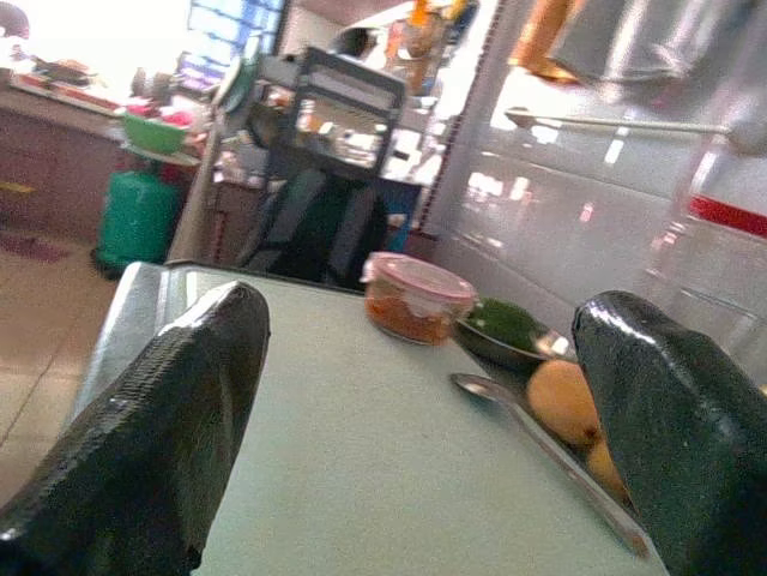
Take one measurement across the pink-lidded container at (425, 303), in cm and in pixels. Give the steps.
Physical size ≈ 9.7 cm
Edge pixels: (367, 284), (462, 316)
Apparent size = √((462 - 367)² + (316 - 284)²) = 100 px
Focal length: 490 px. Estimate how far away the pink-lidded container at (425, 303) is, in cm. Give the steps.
Distance from the camera = focal length · physical size / apparent size = 490 · 9.7 / 100 = 47.5 cm
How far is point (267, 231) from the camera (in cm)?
100.2
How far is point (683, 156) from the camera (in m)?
0.763
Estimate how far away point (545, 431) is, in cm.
36.5
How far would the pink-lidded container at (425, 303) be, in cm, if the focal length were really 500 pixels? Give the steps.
Distance from the camera = focal length · physical size / apparent size = 500 · 9.7 / 100 = 48.5 cm
